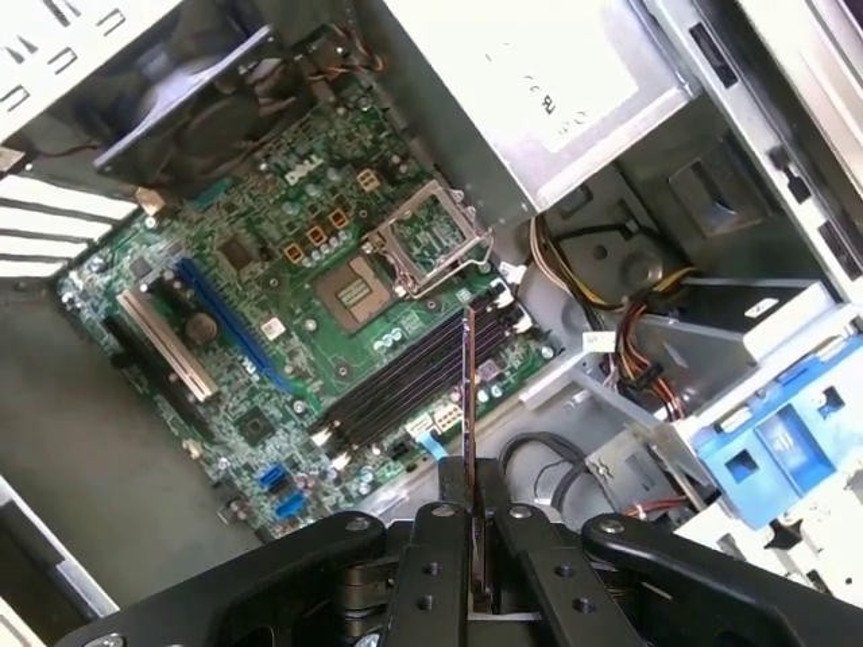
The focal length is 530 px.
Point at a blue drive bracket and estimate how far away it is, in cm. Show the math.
Position in the image: (801, 427)
Opposite edges: (770, 385), (833, 473)
Apparent span = √((833 - 770)² + (473 - 385)²) = 108 px
Physical span ≈ 4.4 cm
Depth = focal length × physical span / apparent span = 530 × 4.4 / 108 = 21.6 cm
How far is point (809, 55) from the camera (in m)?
0.196
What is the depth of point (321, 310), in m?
0.359
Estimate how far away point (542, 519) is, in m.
0.116
